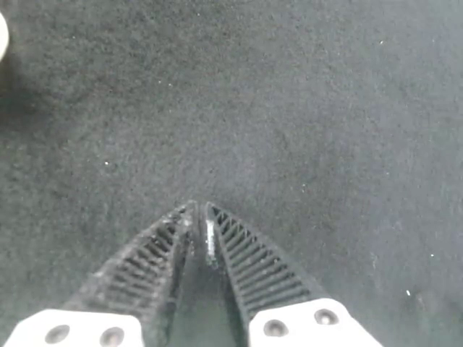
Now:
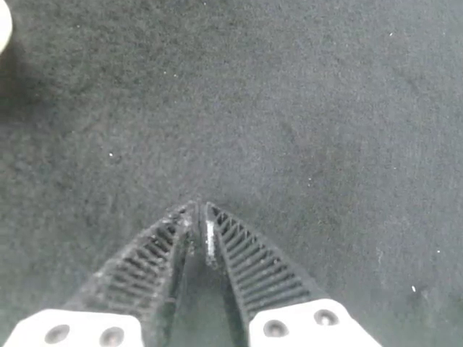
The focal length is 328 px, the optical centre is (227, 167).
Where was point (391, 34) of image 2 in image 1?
[382, 42]
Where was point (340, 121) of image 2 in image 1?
[333, 127]
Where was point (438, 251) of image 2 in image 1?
[432, 255]
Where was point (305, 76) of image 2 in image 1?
[298, 84]
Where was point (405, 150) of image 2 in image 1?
[397, 155]
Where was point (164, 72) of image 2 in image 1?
[159, 81]
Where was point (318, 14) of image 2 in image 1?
[310, 23]
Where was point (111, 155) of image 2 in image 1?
[106, 163]
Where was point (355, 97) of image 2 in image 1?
[347, 104]
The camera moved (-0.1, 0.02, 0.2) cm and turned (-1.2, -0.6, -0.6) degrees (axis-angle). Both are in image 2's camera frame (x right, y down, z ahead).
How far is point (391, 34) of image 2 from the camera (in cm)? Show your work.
In image 1: (382, 42)
Lens distortion: small
Without the rotation = (382, 42) rotated by (1.2, 0.6, 0.6) degrees = (389, 35)
Parallax in x = 389 - 391 = -2 px, too small to triangulate
Depth ≈ 20.5 cm
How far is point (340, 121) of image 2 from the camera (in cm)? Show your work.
In image 1: (333, 127)
Lens distortion: small
Without the rotation = (333, 127) rotated by (1.2, 0.6, 0.6) degrees = (338, 121)
Parallax in x = 338 - 340 = -2 px, too small to triangulate
Depth ≈ 18.2 cm
